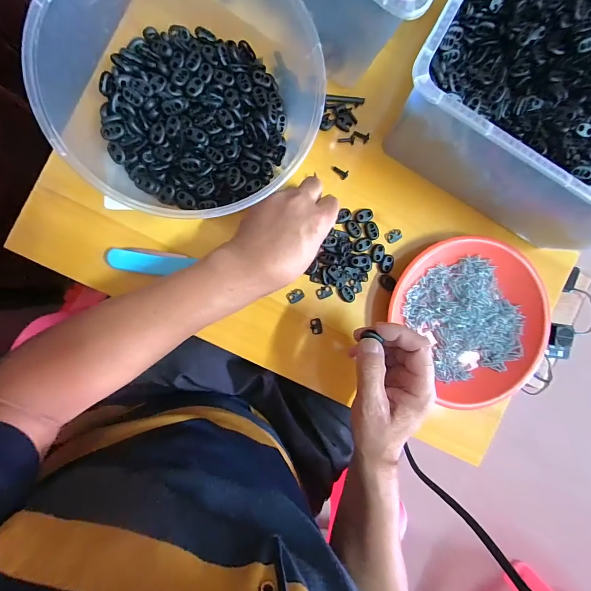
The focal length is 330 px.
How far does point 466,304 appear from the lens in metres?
0.381

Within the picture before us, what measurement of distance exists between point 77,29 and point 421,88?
292mm

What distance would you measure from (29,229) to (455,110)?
1.353 ft

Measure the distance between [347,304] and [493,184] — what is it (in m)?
0.210

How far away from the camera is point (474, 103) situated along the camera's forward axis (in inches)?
12.31

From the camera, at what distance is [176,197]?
0.342 meters

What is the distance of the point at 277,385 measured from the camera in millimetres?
452

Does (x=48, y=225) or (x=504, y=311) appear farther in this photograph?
(x=504, y=311)

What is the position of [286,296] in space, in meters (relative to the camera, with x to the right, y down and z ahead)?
(-0.010, 0.001, 0.373)

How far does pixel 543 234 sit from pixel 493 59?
0.196 meters

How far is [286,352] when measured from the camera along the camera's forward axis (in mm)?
376

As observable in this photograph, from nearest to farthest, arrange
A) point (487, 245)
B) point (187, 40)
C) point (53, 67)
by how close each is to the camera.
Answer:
point (53, 67) < point (187, 40) < point (487, 245)

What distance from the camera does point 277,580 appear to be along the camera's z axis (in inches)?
8.65

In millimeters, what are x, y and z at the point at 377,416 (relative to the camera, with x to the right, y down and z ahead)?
(69, 102, 277)

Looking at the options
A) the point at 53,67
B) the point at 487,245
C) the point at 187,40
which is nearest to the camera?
the point at 53,67

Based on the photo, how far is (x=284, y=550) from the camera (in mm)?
249

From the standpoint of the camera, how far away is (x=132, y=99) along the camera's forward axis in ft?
1.055

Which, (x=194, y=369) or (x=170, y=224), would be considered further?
(x=194, y=369)

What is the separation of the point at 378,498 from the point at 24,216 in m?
0.451

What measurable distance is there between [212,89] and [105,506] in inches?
15.13

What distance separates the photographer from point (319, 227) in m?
0.295

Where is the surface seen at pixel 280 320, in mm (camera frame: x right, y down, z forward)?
(-17, 29, 374)
